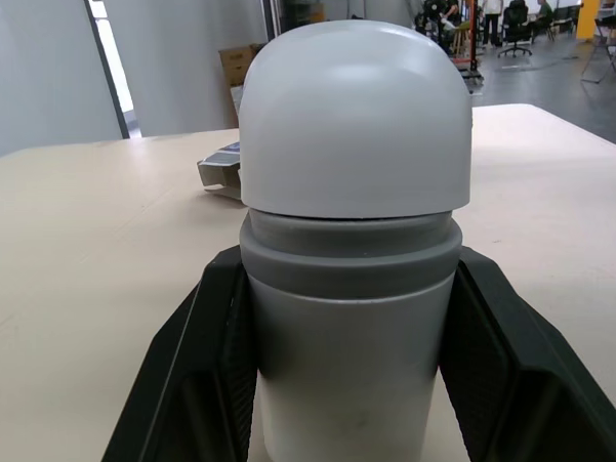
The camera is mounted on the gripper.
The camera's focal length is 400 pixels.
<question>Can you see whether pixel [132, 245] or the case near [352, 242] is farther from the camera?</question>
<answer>pixel [132, 245]</answer>
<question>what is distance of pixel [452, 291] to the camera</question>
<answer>approx. 7.7 cm</answer>
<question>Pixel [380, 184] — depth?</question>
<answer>approx. 6.2 cm</answer>
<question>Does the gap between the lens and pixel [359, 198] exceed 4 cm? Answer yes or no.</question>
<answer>yes</answer>
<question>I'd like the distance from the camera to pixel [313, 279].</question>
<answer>approx. 6.5 cm</answer>
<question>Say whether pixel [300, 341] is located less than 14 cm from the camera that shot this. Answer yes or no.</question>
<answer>yes</answer>
